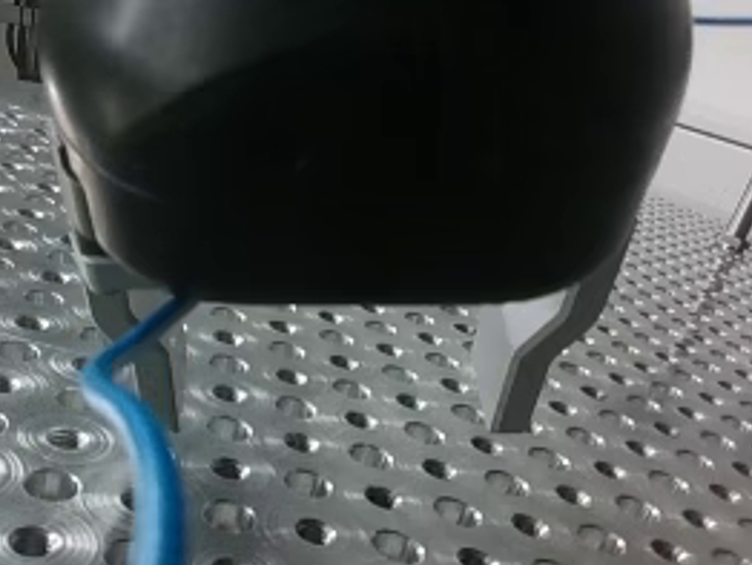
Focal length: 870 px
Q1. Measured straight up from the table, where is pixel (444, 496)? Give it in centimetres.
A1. 0.0 cm.

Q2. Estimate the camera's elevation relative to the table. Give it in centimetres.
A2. 8.0 cm.

